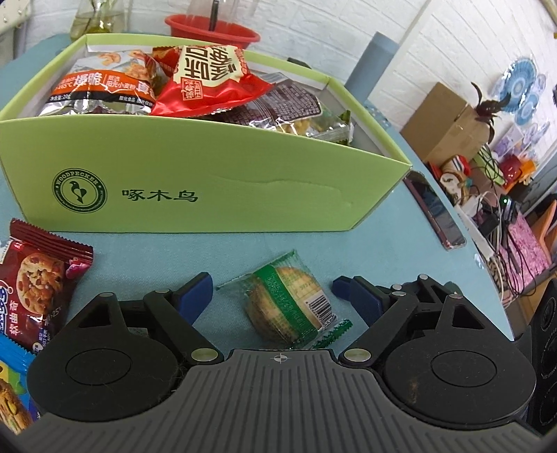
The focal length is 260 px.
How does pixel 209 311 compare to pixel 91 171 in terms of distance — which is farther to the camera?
pixel 209 311

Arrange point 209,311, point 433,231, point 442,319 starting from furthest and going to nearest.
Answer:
point 433,231 → point 209,311 → point 442,319

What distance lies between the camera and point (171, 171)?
0.422ft

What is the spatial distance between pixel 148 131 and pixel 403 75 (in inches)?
30.80

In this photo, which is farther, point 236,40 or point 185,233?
point 236,40

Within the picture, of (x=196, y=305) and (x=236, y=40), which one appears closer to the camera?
(x=196, y=305)

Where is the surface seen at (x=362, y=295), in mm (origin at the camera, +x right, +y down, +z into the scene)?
(41, 40, 128)

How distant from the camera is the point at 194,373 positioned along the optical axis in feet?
0.169

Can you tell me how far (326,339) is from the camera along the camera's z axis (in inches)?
6.09

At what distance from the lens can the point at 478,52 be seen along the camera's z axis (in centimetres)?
56.1

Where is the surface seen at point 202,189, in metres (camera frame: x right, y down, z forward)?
(-0.048, -0.017, 0.146)

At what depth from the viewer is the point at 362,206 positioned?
0.707ft

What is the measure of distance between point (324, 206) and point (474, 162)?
91.6cm

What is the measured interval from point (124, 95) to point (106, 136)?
0.058 metres

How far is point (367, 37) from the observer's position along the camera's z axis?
53.0 centimetres

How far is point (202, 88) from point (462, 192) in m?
0.808

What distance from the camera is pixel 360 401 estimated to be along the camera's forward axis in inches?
1.72

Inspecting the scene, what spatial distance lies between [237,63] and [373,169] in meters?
0.125

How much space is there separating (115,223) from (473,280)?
17.41 inches

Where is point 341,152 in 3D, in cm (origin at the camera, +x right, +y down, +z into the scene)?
(3.5, -4.1, 15.5)

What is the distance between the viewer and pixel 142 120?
0.099 meters

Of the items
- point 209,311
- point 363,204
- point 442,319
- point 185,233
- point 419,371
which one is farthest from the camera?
point 363,204

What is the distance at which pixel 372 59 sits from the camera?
0.443 m
